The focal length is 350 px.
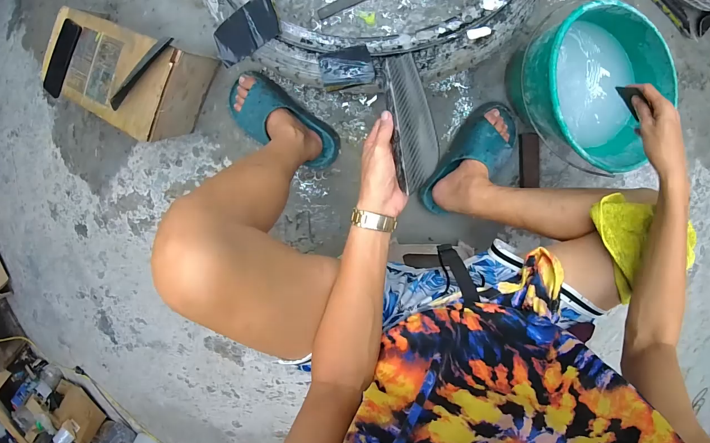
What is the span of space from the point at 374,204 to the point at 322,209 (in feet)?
1.19

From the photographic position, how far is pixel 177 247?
0.908ft

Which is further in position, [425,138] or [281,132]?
[281,132]

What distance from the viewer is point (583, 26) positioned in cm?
43.9

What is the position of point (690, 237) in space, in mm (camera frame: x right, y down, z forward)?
(452, 30, 301)

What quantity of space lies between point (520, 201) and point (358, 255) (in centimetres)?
30.2

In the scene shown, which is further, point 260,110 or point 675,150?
point 260,110

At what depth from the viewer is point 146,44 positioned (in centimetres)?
45.8

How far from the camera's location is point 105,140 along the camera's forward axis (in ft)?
2.29

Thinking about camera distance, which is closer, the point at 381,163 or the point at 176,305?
the point at 176,305

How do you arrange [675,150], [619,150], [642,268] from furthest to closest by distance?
[619,150], [642,268], [675,150]

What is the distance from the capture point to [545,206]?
0.48m

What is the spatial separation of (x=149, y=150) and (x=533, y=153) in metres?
0.89

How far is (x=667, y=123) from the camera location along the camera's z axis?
0.26 metres

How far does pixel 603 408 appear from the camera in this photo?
22.3 cm

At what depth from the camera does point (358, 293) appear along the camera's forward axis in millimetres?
388

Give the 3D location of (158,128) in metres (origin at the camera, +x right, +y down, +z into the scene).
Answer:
(-0.371, -0.164, 0.547)

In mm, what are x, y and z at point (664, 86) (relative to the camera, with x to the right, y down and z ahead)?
(522, -231, 375)

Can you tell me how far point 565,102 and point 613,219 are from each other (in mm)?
256

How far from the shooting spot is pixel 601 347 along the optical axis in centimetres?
80.4

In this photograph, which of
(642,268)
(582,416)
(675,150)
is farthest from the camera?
(642,268)

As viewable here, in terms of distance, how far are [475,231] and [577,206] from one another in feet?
1.02

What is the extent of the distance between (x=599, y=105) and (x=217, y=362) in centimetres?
117.0
